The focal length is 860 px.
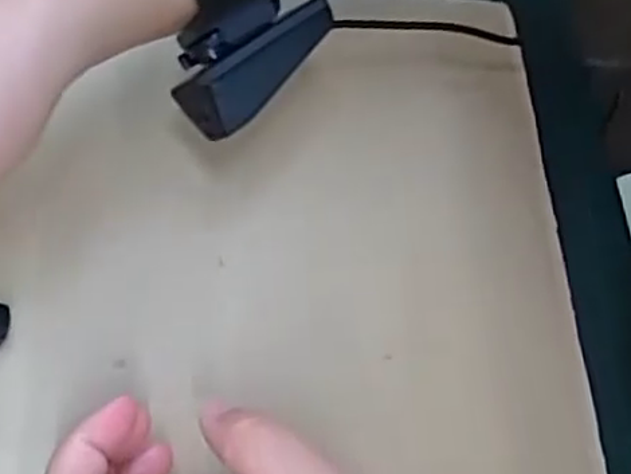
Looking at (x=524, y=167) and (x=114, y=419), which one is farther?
(x=524, y=167)

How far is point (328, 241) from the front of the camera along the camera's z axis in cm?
37.2

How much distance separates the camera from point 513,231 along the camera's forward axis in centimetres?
38.8

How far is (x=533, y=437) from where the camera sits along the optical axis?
0.358 metres

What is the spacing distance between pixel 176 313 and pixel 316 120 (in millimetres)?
111

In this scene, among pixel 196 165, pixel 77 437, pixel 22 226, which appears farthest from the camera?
pixel 196 165

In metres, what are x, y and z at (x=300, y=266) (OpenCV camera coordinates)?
(-0.007, 0.012, 0.365)

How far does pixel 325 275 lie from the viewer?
0.366 m

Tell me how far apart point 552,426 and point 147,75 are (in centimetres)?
21.9

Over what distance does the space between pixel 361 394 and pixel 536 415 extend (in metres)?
0.071

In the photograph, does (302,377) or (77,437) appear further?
(302,377)

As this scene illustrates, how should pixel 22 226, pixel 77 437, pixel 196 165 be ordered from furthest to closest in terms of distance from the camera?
pixel 196 165 → pixel 22 226 → pixel 77 437

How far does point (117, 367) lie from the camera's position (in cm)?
33.5

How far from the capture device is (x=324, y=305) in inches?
14.16

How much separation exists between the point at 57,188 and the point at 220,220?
0.070m

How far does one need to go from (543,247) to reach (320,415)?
0.125m

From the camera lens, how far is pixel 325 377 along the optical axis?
13.67 inches

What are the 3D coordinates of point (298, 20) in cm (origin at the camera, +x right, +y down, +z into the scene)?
(-0.7, -8.7, 33.8)

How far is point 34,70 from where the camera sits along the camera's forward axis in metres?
0.275

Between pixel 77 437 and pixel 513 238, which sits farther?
pixel 513 238

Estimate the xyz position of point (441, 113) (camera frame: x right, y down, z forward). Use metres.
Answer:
(0.058, -0.058, 0.404)

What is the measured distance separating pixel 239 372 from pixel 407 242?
0.303 feet

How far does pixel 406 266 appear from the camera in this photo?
1.223 feet
